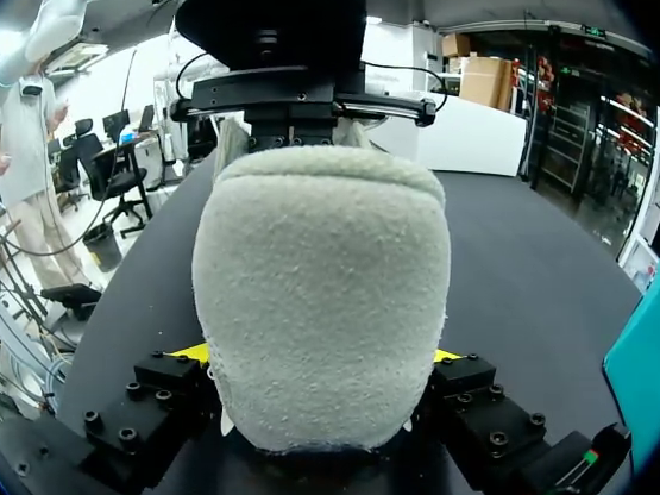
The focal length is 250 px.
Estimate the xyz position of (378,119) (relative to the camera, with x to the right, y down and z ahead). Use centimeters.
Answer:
(2.9, -7.3, 13.0)

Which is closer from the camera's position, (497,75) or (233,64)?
(233,64)

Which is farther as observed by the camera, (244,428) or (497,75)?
(497,75)

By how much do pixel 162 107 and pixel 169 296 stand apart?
2.151 metres

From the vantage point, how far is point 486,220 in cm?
27.2

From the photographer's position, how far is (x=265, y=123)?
0.117m

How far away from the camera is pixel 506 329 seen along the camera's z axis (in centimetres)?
14.1

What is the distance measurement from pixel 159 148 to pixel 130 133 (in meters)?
0.397

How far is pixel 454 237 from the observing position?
237 mm

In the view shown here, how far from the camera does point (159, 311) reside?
150 mm

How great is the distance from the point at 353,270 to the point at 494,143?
1.735ft

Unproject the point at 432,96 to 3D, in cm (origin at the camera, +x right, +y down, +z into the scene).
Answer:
(17.2, -24.8, 33.8)

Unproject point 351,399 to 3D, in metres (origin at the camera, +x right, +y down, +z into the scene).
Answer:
(0.006, 0.039, 0.057)

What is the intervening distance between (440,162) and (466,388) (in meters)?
0.431

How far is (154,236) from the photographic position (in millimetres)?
233

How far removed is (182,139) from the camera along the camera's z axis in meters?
1.710

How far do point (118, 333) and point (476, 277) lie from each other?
287 millimetres

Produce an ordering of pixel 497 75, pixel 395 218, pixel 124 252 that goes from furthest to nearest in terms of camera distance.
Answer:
pixel 497 75
pixel 124 252
pixel 395 218

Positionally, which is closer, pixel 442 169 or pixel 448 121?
pixel 448 121

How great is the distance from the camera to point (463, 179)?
39.9cm

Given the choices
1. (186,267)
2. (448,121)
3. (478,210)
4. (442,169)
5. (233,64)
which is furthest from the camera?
(442,169)

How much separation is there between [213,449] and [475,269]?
22.8 cm

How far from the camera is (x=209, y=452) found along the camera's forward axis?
78 mm
